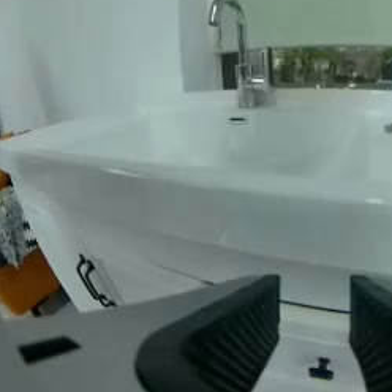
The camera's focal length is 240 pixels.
Comparing how far pixel 261,196 and the tall tap seen at 244,83 are from the camera, the nearer is pixel 261,196.
Comparing how far pixel 231,234 and pixel 207,157 are from the camera, the nearer is pixel 231,234.
Comparing how far pixel 121,103 and pixel 205,62 are from the camera, the nearer is pixel 205,62.
Comparing how far pixel 182,11 and pixel 234,141 are from the camera, the nearer is pixel 234,141.
A straight line from the tall tap seen at 244,83 to pixel 207,157 would be 8 in long.
